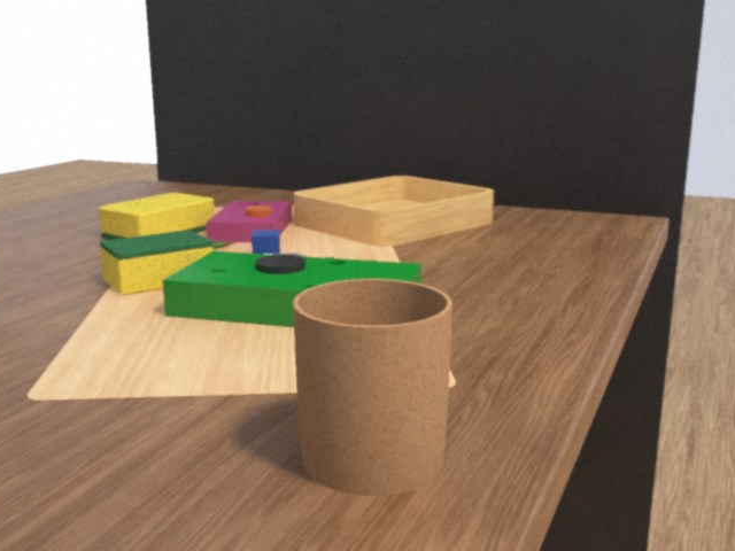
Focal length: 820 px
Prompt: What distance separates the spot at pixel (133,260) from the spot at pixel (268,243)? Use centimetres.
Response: 15

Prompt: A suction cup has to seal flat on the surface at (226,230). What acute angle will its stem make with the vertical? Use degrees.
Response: 90

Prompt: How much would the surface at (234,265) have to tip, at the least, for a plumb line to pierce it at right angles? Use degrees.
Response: 0

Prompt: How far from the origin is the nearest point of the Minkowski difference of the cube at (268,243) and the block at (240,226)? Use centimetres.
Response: 6

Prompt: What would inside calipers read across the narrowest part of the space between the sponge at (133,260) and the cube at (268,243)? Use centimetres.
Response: 6

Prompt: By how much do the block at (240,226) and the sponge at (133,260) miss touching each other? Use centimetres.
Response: 11

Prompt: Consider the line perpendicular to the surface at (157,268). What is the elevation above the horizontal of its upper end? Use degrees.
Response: 0

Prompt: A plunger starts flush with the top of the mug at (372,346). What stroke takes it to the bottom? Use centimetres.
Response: 8

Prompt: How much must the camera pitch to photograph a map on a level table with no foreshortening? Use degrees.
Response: 74

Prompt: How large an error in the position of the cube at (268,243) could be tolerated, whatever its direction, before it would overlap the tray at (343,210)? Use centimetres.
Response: 10

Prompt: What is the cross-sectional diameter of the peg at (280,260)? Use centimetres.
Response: 4

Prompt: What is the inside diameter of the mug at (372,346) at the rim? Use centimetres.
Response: 7

